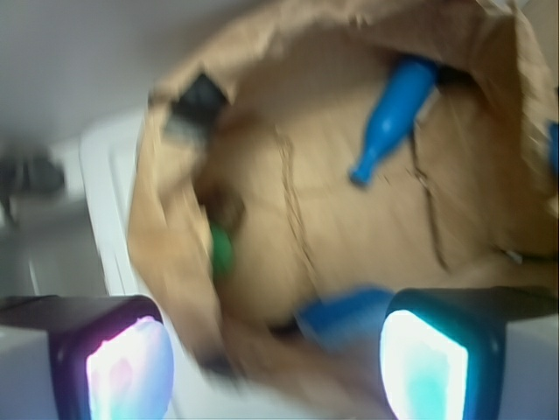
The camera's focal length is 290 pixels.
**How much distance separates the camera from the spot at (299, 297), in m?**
0.227

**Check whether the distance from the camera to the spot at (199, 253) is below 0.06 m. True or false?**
False.

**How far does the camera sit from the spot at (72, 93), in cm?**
19.9

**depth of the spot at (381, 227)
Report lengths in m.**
0.230

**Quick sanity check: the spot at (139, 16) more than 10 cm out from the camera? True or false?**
True.

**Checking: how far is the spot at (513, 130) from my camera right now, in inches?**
7.7

